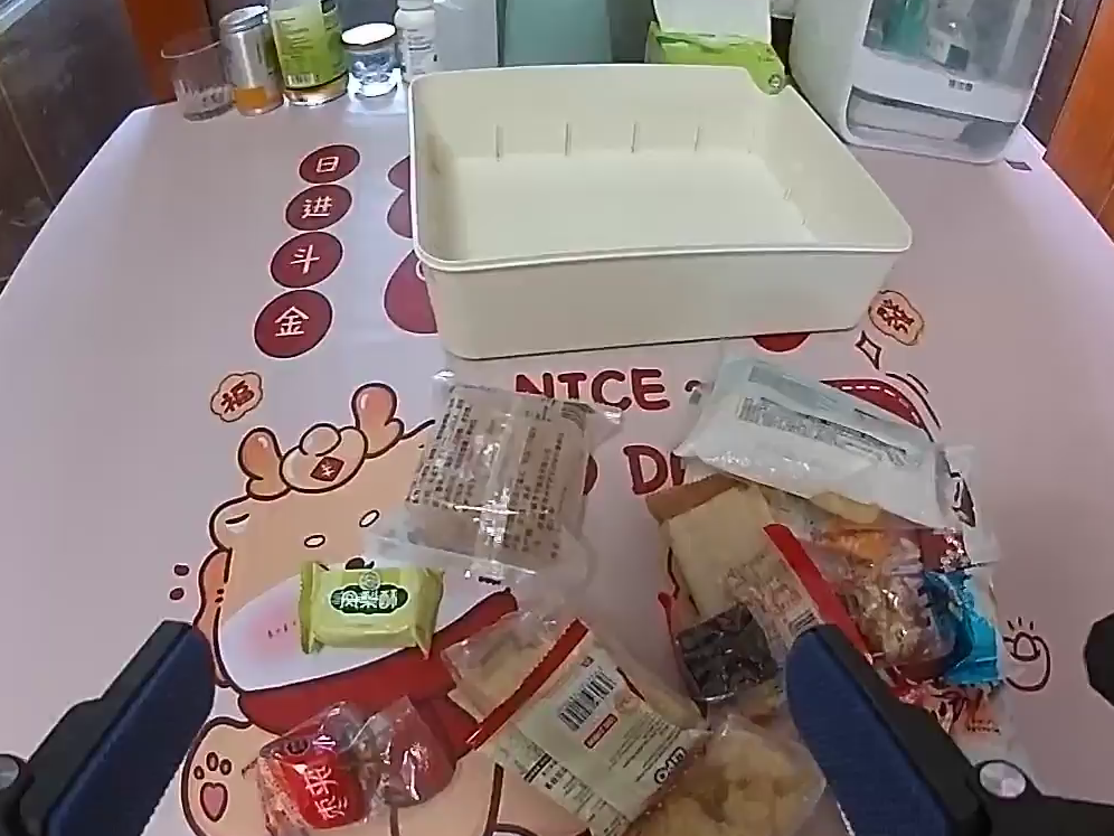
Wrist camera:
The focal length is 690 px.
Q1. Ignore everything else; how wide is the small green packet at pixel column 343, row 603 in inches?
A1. My estimate is 1.6 inches.

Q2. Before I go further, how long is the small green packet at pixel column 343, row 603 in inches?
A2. Somewhere around 2.7 inches.

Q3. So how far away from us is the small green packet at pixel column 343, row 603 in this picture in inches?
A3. Its depth is about 12.4 inches.

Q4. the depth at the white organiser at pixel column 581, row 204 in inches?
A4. Roughly 20.0 inches.

